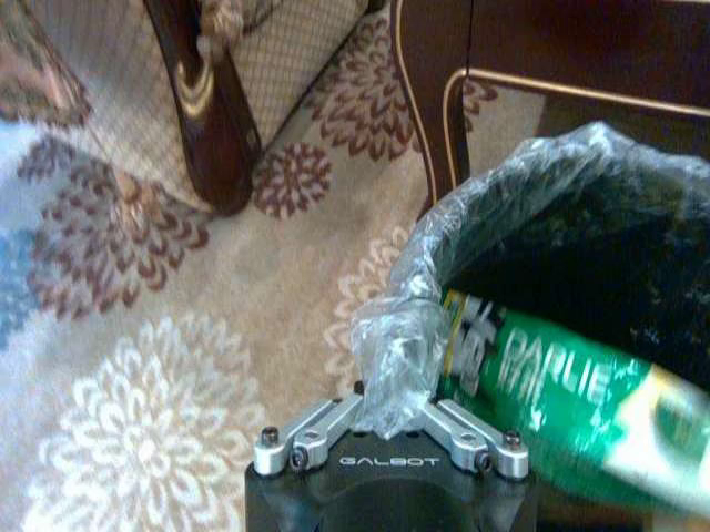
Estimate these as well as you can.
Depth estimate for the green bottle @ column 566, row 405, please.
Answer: 19.1cm.
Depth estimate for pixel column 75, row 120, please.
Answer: 55.4cm.
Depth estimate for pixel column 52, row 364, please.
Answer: 80.9cm.
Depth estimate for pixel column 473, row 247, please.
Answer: 23.6cm.
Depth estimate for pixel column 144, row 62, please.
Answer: 69.4cm.
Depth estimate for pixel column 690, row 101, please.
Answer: 42.2cm.
